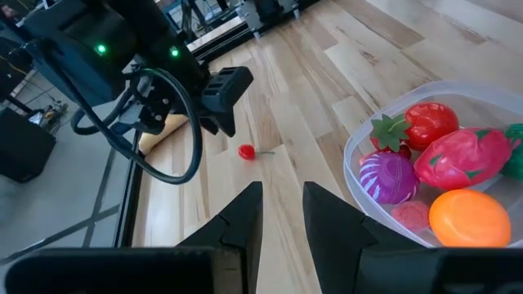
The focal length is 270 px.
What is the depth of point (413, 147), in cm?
26.6
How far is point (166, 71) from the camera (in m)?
0.254
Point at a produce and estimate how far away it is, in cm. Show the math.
Position in the image: (463, 158)
Endpoints: (452, 132), (473, 184)
Size in the image = √((473 - 452)² + (184 - 132)²) = 56 px
Actual size ≈ 4.5 cm
Depth = focal length × actual size / size in the image = 270 × 4.5 / 56 = 21.7 cm
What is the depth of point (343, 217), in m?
0.073
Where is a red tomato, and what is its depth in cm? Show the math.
Position in the image: (431, 117)
Endpoints: (407, 134), (450, 108)
Size in the image = √((450 - 407)² + (134 - 108)²) = 50 px
Actual size ≈ 5.0 cm
Depth = focal length × actual size / size in the image = 270 × 5.0 / 50 = 27.0 cm
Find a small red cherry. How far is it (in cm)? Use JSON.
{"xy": [246, 149], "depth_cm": 39.1}
